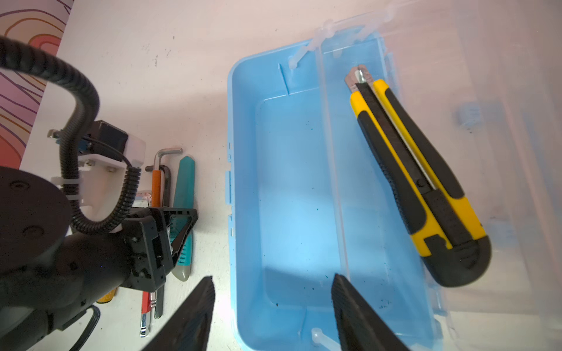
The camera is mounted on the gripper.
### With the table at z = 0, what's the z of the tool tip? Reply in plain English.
The drop is 148 mm.

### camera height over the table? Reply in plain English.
It's 246 mm up.

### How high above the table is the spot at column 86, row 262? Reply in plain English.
Its height is 133 mm.

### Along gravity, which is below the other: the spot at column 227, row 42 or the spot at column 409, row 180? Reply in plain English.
The spot at column 227, row 42 is lower.

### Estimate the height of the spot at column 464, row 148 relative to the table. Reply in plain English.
Its height is 0 mm.

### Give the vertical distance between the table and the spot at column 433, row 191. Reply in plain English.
Its height is 92 mm.

